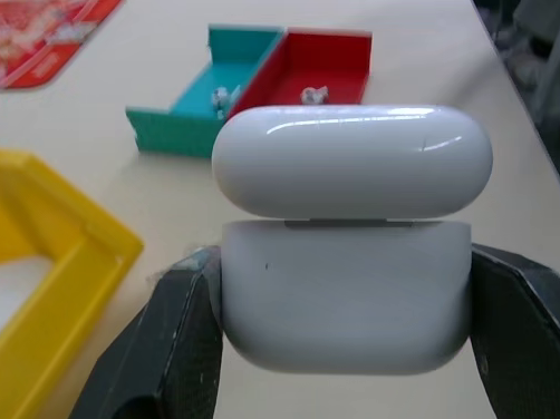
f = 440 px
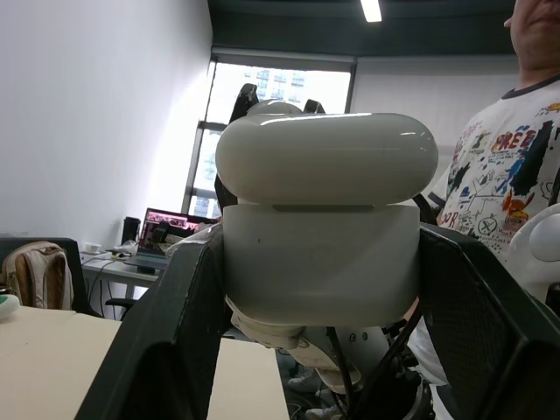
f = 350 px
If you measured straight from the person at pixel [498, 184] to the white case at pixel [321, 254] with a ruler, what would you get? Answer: 0.747 m
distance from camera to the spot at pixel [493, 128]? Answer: 0.785 m
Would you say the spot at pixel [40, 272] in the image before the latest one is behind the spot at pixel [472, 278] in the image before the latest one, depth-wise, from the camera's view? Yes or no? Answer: Yes
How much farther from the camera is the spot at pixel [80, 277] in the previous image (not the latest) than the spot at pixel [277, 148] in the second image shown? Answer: 0.117 m
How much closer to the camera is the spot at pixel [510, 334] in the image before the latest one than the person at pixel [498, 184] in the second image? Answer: 0.615 m
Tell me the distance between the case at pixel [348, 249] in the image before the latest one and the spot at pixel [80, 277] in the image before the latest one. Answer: 0.151 m
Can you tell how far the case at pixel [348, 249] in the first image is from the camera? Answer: 0.087 m
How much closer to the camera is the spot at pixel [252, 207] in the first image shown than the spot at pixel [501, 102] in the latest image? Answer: 0.740 m
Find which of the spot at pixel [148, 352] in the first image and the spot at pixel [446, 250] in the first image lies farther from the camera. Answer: The spot at pixel [446, 250] in the first image
